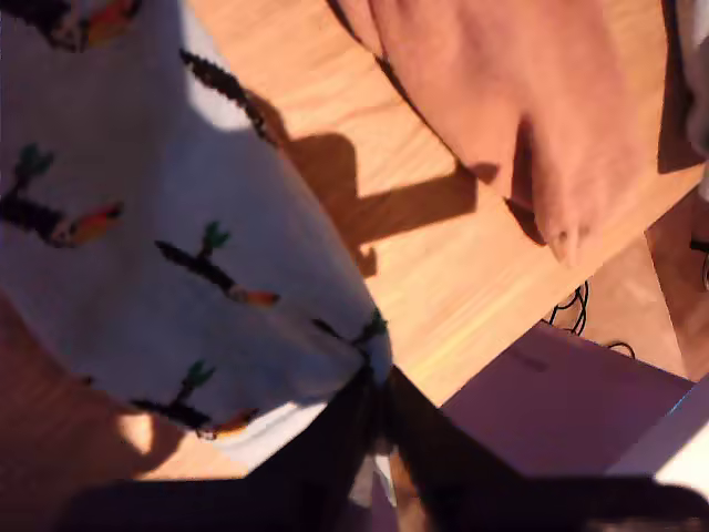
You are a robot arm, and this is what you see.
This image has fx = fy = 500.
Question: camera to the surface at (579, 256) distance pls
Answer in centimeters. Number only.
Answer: 18.6

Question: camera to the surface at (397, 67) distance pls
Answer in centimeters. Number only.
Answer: 12.7

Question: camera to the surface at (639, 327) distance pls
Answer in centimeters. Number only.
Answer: 164.7

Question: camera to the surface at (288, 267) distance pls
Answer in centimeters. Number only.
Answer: 12.1

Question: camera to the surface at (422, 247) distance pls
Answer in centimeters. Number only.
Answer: 15.8

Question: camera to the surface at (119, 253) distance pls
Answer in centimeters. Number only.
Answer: 11.7

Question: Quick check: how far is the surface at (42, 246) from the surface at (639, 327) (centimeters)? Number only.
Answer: 183.1

